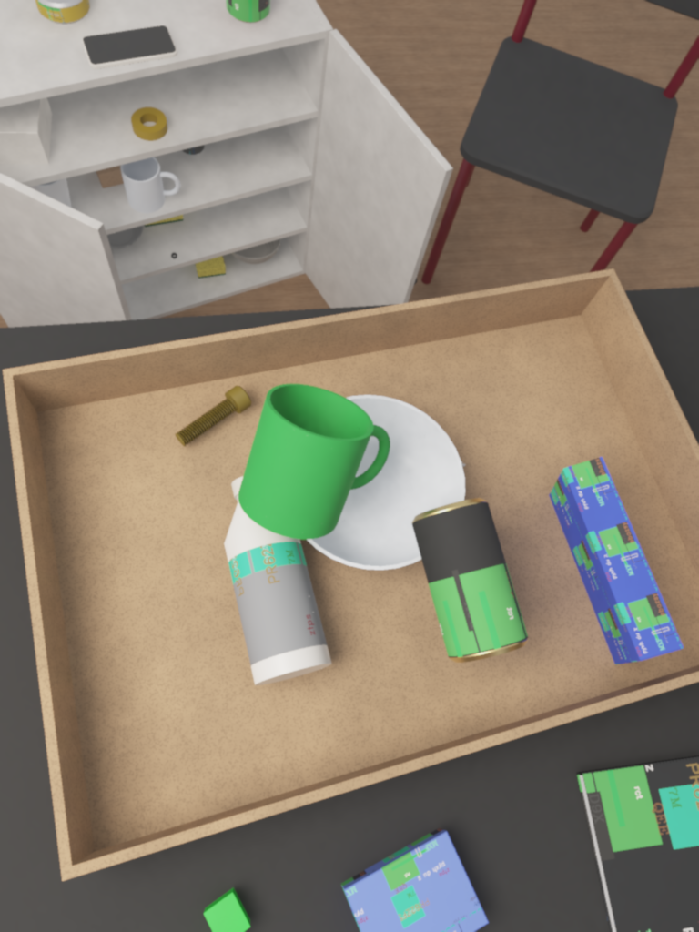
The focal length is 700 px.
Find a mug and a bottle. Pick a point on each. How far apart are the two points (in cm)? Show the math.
Mug: pixel (306, 464), depth ≈ 51.3 cm
Bottle: pixel (274, 601), depth ≈ 56.2 cm
Difference in the image plane ≈ 11.4 cm
Depth difference = 56.2 − 51.3 = 4.9 cm
Total distance = √(difference in the image plane² + depth difference²) = √(11.4² + 4.9²) = 12.4 cm
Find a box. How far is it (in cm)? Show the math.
Location: (612, 564)
Opposite edges: (574, 465), (649, 657)
Size in the image = √((649 − 574)² + (657 − 465)²) = 206 px
Physical size ≈ 16.9 cm
Distance from the camera = focal length × physical size / size in the image = 700 × 16.9 / 206 = 57.4 cm
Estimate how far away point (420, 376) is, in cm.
73.2
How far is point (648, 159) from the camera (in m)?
1.54
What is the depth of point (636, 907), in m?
0.56
